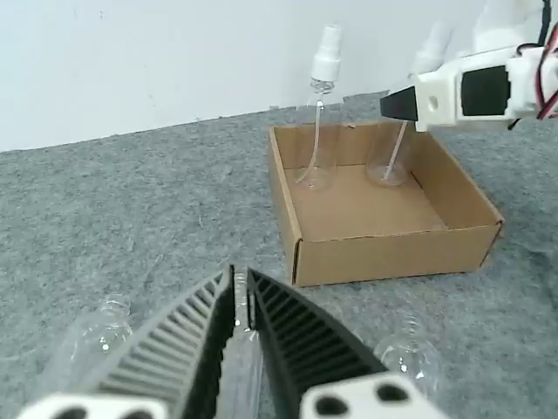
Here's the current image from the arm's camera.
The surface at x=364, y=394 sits 7 cm from the camera.
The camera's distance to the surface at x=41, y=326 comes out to 33 cm.
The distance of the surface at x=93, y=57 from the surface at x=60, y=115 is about 9 cm.
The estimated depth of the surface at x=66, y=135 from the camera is 55 cm.
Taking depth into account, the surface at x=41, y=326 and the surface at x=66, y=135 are 32 cm apart.
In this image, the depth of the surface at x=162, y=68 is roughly 54 cm.
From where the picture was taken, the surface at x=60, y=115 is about 54 cm away.
